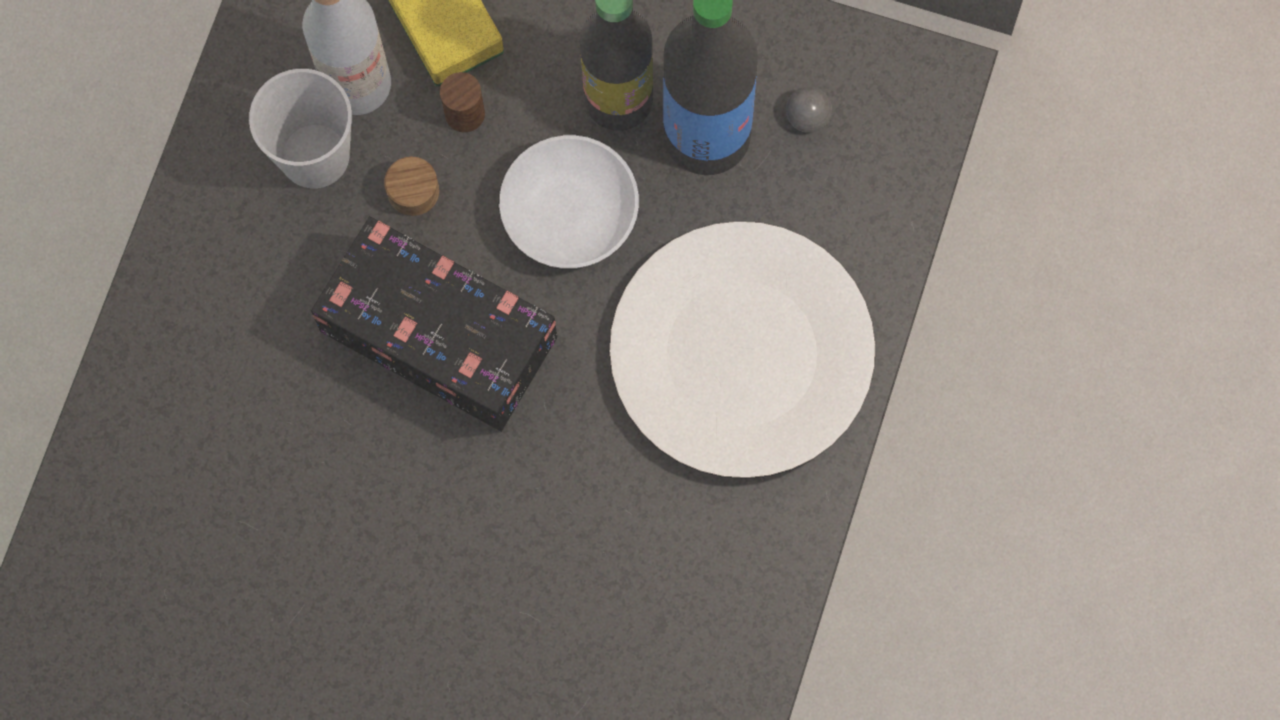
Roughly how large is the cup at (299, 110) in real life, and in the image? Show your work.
True size ≈ 9.8 cm
Opposite edges: (296, 183), (302, 69)
Apparent size = √((302 − 296)² + (183 − 69)²) = 114 px
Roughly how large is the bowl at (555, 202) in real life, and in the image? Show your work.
True size ≈ 11.8 cm
Opposite edges: (500, 202), (638, 202)
Apparent size = 638 − 500 = 138 px
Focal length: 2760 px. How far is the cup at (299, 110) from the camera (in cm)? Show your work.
Distance = focal length × true size / apparent size = 2760 × 9.8 / 114 = 237.3 cm
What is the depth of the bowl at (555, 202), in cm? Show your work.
Distance = focal length × true size / apparent size = 2760 × 11.8 / 138 = 236.0 cm
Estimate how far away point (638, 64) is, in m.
2.266
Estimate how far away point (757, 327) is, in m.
2.349
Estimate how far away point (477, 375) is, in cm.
227.4
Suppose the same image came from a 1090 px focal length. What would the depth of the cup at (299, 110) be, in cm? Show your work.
Distance = focal length × true size / apparent size = 1090 × 9.8 / 114 = 93.7 cm
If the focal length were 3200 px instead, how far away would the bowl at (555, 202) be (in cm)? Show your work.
Distance = focal length × true size / apparent size = 3200 × 11.8 / 138 = 273.6 cm
